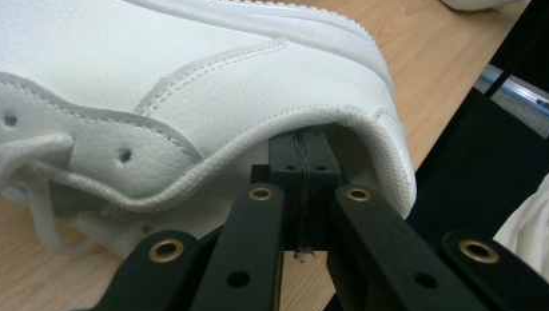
**Question:** How far off is point x=136, y=196 from point x=386, y=107? Use cm. No need to be exact. Return JSON.
**Answer:** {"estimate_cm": 10}

**Question:** Of the two, point x=386, y=107 and point x=163, y=131, which one is farther back? Return JSON.
**Answer:** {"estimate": "point x=386, y=107"}

**Question:** how far away is point x=136, y=196 from the camera in this shot
Use cm. No need to be exact. Return JSON.
**Answer:** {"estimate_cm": 9}

**Question:** Compute the depth of point x=434, y=114 in camera coordinates. Use cm. No need to be exact. Return JSON.
**Answer:** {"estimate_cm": 24}

**Question:** I want to know how far point x=2, y=139 is from the camera. Use cm. No need to be exact. Return JSON.
**Answer:** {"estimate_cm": 9}

